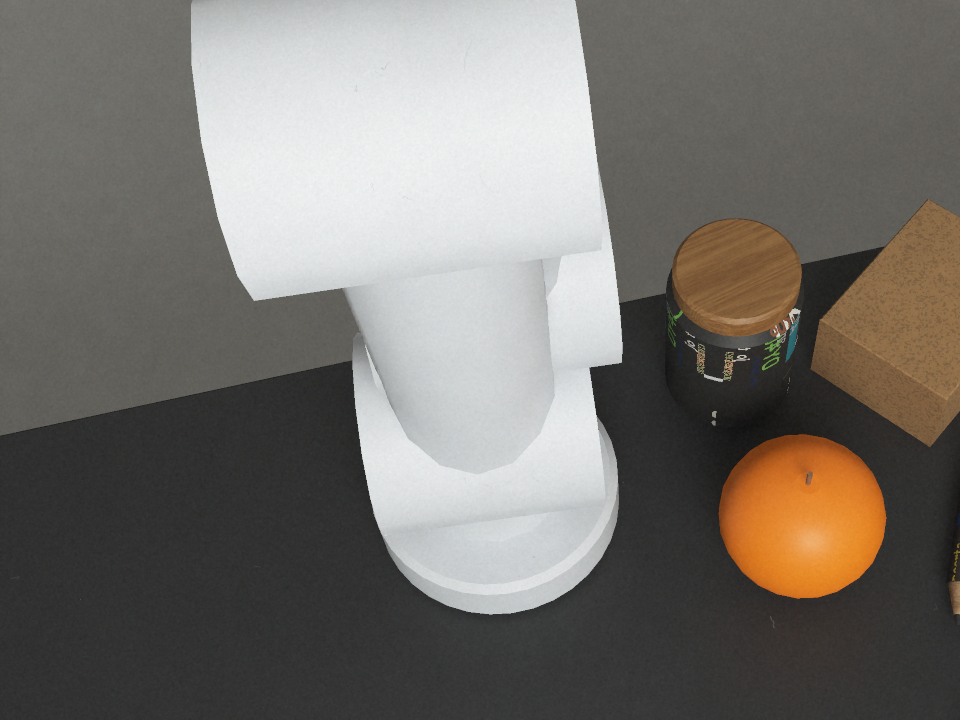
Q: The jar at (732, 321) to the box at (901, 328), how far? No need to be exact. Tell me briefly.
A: Somewhere around 11 cm.
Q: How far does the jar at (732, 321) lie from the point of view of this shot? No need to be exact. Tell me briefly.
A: 71 cm or so.
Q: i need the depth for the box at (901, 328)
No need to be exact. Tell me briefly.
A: Roughly 76 cm.
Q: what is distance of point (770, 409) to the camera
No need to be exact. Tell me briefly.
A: 79 cm, roughly.
